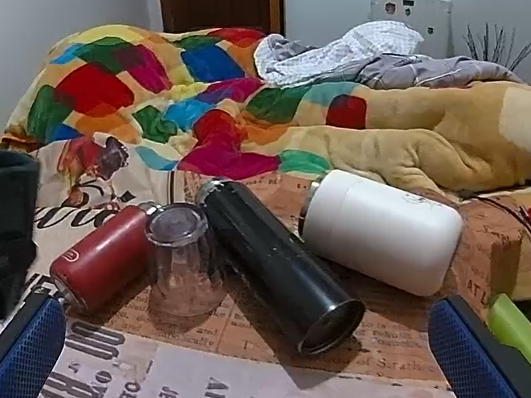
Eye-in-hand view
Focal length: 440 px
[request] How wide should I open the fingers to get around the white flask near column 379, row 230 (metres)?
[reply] Approximately 0.078m.
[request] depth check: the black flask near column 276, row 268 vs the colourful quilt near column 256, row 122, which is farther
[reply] The farther one is the colourful quilt.
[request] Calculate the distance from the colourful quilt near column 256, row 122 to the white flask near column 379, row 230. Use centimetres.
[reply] ~54.4cm
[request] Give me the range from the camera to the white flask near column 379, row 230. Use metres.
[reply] It's roughly 0.339m from the lens.
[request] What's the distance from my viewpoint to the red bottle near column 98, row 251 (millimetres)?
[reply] The red bottle near column 98, row 251 sits about 364mm away.
